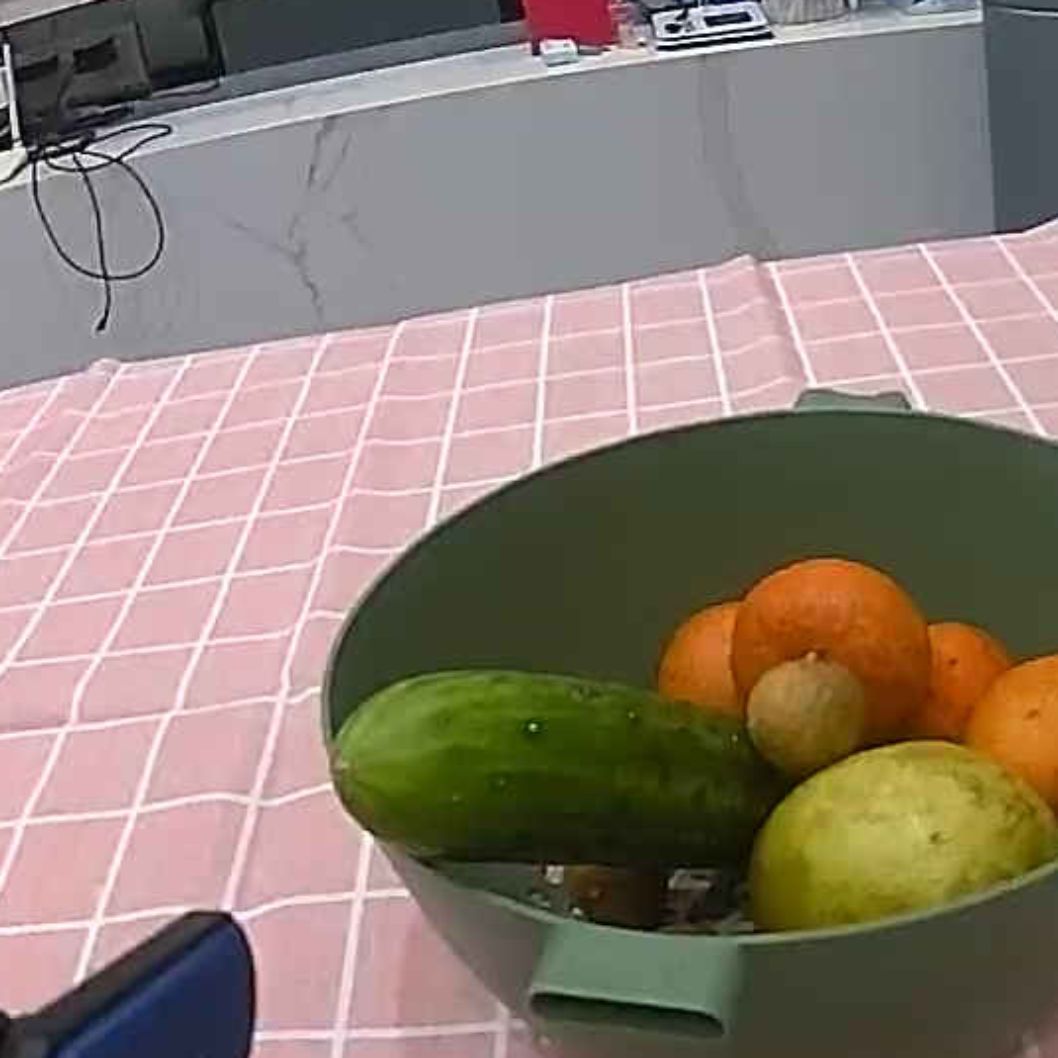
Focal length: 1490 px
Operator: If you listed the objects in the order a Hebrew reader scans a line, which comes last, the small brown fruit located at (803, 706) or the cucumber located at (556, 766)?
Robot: The cucumber
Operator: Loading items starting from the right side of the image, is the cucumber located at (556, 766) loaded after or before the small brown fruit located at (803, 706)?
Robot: After
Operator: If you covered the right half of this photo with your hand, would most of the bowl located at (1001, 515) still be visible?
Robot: No
